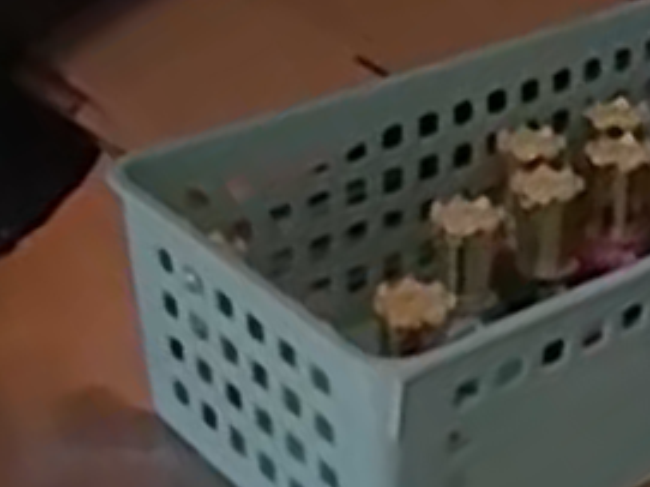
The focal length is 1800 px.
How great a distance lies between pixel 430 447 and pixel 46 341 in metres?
0.434

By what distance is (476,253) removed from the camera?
0.546m

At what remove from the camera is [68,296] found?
0.811 m

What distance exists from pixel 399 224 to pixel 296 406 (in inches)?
5.11

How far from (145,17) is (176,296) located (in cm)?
22.4

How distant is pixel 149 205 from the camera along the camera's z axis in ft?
1.651

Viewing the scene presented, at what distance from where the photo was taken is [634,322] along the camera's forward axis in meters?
0.484

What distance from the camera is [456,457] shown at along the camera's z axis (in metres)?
0.467

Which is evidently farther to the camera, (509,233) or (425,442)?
(509,233)

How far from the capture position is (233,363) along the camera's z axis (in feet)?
1.650

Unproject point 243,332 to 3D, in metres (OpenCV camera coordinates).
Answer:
(-0.022, 0.024, 0.490)

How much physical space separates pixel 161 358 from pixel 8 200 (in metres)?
0.140

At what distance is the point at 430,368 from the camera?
0.436 m

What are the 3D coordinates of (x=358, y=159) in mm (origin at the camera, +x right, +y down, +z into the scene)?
(11, -27, 579)

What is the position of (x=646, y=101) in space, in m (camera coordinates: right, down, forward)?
(0.114, -0.050, 0.638)

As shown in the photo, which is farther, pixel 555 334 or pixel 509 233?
pixel 509 233

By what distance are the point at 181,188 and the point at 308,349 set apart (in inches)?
3.59

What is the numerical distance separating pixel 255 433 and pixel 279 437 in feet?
0.050

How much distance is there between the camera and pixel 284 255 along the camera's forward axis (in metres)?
0.576

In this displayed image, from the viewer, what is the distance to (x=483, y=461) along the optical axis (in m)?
0.473
